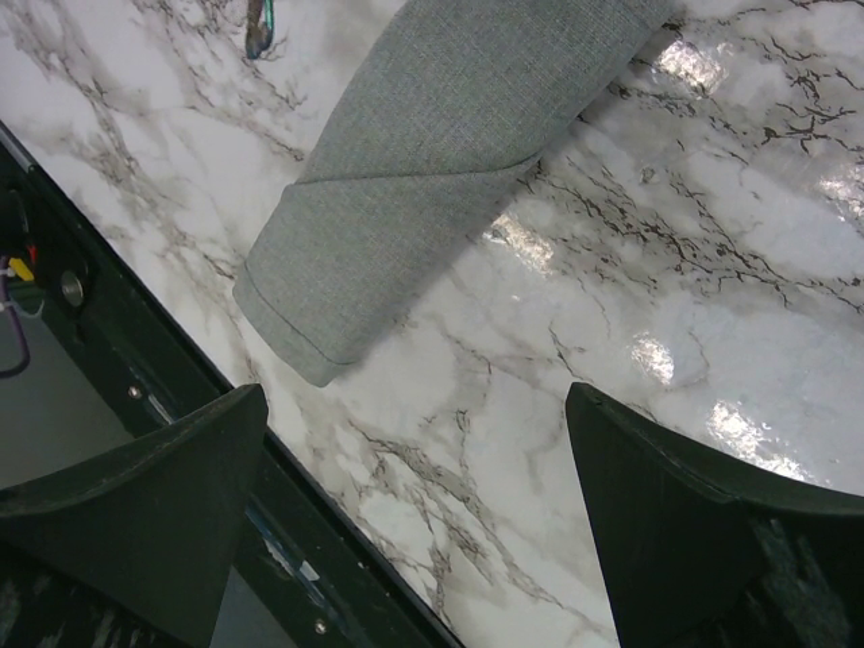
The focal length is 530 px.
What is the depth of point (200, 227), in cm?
35.1
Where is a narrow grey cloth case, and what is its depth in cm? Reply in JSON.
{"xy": [466, 87], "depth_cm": 21.0}
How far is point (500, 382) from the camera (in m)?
0.27
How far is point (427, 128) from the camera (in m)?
0.22
